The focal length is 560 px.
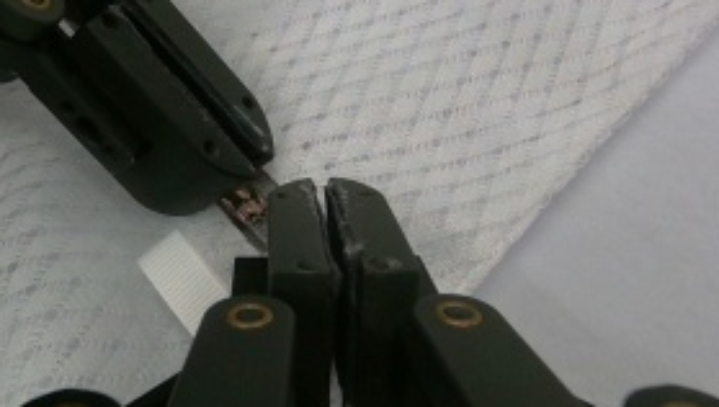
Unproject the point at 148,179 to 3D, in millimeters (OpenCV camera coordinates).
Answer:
(-43, -5, 110)

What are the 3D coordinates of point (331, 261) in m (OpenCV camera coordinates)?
(-0.004, 0.008, 0.081)

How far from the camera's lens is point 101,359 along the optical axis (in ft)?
0.34

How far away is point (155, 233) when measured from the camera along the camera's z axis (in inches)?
4.70

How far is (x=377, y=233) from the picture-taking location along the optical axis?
8.4 cm

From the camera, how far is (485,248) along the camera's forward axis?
115mm

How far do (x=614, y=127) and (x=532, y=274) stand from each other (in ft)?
0.13

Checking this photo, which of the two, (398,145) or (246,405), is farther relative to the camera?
(398,145)

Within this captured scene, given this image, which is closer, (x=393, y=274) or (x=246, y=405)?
(x=246, y=405)

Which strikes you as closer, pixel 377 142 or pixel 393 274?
pixel 393 274

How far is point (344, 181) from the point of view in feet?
0.33

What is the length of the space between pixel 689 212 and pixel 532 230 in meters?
0.03

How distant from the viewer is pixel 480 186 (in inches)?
4.74

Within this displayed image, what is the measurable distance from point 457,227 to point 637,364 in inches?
1.55

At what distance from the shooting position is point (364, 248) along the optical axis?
0.08 m

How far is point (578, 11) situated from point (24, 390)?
0.15 metres

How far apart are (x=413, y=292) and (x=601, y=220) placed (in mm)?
58

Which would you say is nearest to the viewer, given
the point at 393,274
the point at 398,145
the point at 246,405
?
the point at 246,405

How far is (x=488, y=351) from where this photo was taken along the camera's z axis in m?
0.07

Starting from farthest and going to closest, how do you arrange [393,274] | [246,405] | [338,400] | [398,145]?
[398,145] > [338,400] > [393,274] > [246,405]

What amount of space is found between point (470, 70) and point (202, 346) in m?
0.10

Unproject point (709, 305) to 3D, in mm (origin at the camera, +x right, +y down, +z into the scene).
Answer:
(63, 19, 110)

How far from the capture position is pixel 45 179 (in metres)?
0.12
